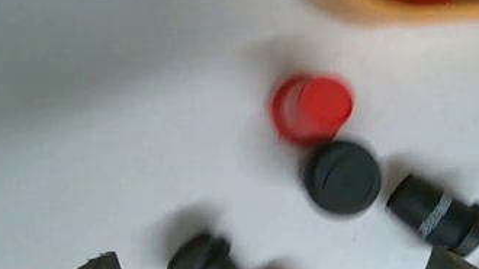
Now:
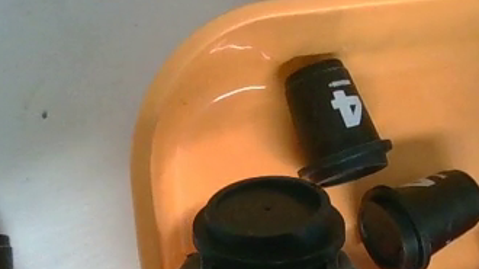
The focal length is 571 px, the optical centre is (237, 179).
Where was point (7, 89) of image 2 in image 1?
out of view
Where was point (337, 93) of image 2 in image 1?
out of view
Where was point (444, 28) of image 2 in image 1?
out of view
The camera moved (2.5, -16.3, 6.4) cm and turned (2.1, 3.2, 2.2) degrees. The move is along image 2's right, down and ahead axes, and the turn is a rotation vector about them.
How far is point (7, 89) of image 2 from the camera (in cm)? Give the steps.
Match in image 1: out of view, so can't triangulate
Depth by eye ≈ 21.1 cm
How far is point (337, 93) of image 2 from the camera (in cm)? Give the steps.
Match in image 1: out of view, so can't triangulate
Depth by eye ≈ 20.5 cm
